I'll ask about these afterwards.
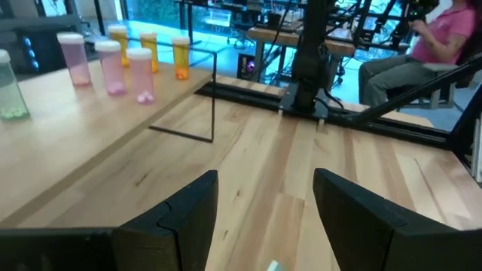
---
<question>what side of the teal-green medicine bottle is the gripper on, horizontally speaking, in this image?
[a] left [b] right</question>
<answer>b</answer>
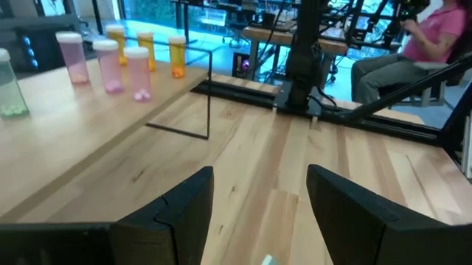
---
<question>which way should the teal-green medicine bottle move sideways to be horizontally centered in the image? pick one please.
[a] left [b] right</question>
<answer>b</answer>
